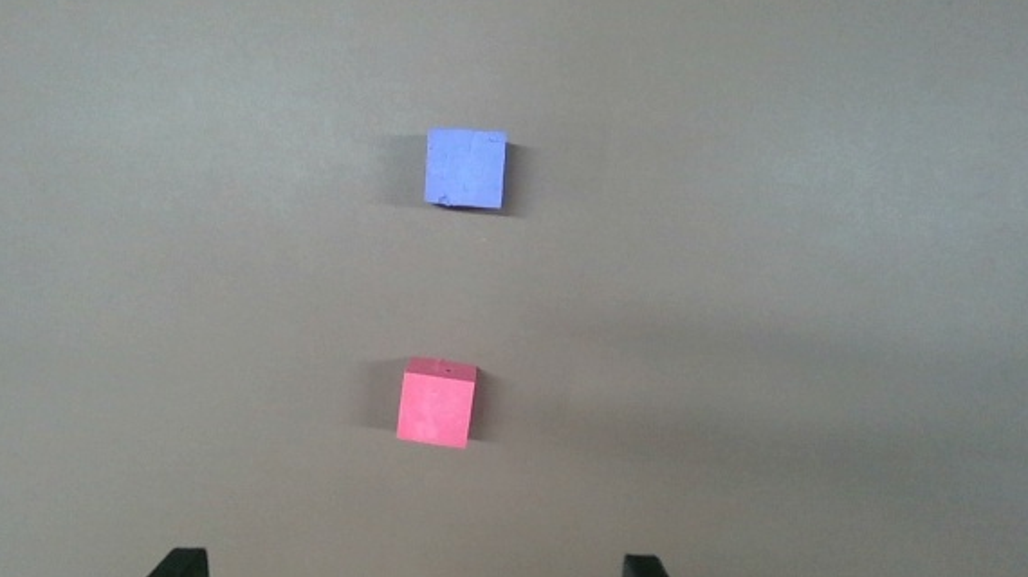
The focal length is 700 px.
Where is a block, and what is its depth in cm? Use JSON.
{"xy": [437, 402], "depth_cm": 58.8}
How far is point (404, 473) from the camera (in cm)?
65.9
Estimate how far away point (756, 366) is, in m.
0.630
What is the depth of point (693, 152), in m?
0.601
